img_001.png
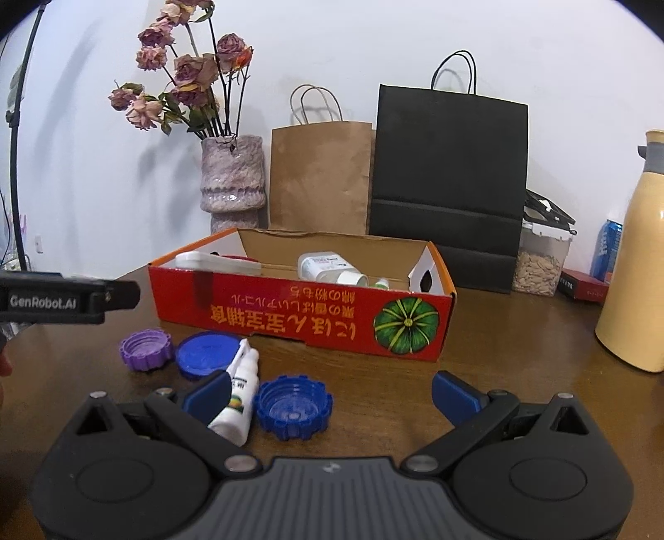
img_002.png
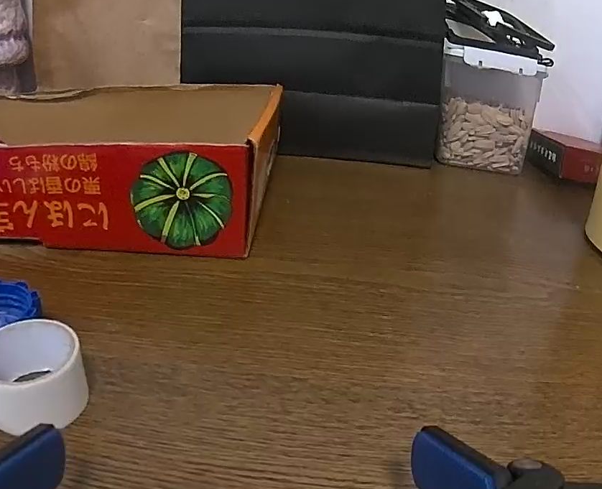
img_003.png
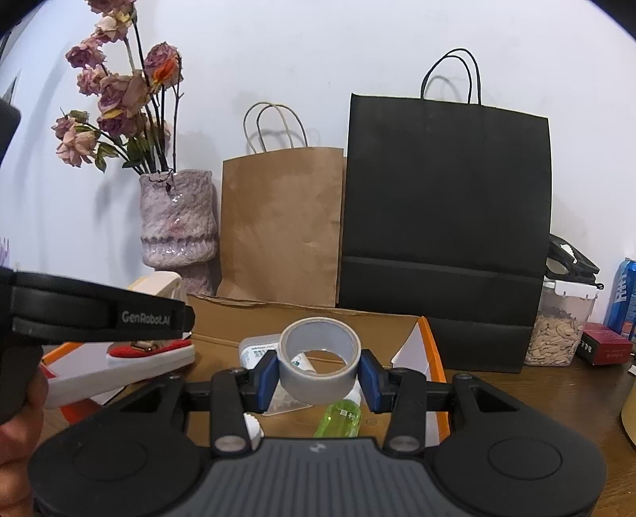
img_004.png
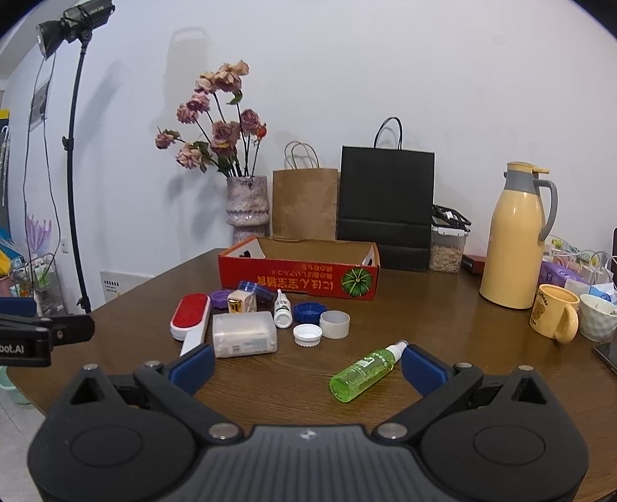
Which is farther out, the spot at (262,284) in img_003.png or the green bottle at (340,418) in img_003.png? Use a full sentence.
Comparing how far the spot at (262,284) in img_003.png and the green bottle at (340,418) in img_003.png are from the camera, the farther is the spot at (262,284) in img_003.png.
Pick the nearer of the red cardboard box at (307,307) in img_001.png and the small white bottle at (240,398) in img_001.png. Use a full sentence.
Comparing the red cardboard box at (307,307) in img_001.png and the small white bottle at (240,398) in img_001.png, the smaller distance from the camera belongs to the small white bottle.
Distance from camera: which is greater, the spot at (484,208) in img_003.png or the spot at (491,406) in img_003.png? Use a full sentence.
Measured from the camera, the farther of the spot at (484,208) in img_003.png and the spot at (491,406) in img_003.png is the spot at (484,208) in img_003.png.
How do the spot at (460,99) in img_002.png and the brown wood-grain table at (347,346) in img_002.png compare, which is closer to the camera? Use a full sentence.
Weighing the spot at (460,99) in img_002.png against the brown wood-grain table at (347,346) in img_002.png for camera distance, the nearer is the brown wood-grain table at (347,346) in img_002.png.
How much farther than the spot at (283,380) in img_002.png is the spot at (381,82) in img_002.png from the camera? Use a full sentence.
From the camera, the spot at (381,82) in img_002.png is more distant than the spot at (283,380) in img_002.png by 271 millimeters.
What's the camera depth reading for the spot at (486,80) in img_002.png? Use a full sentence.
The spot at (486,80) in img_002.png sits 484 millimeters from the camera.
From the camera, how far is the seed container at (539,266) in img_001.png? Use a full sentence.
From where the picture was taken, the seed container at (539,266) in img_001.png is about 439 millimeters away.
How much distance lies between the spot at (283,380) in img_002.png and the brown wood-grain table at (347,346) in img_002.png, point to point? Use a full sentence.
The spot at (283,380) in img_002.png and the brown wood-grain table at (347,346) in img_002.png sit about 38 millimeters from each other.
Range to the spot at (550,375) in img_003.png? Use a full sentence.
From the lens, the spot at (550,375) in img_003.png is about 290 millimeters away.
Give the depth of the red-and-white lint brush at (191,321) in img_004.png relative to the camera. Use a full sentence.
In camera coordinates, the red-and-white lint brush at (191,321) in img_004.png has a depth of 389 millimeters.
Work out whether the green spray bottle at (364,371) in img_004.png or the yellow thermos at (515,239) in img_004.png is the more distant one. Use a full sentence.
As for the green spray bottle at (364,371) in img_004.png and the yellow thermos at (515,239) in img_004.png, the farther away is the yellow thermos.
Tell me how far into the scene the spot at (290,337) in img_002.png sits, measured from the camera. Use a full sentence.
The distance between the camera and the spot at (290,337) in img_002.png comes out to 244 millimeters.
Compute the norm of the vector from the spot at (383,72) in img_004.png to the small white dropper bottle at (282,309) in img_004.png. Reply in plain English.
Straight-line distance, the spot at (383,72) in img_004.png to the small white dropper bottle at (282,309) in img_004.png: 759 millimeters.
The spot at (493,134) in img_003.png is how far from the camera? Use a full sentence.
Looking through the camera, the spot at (493,134) in img_003.png is about 257 millimeters away.
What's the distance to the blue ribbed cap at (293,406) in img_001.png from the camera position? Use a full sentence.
Relative to the camera, the blue ribbed cap at (293,406) in img_001.png sits at a depth of 202 millimeters.
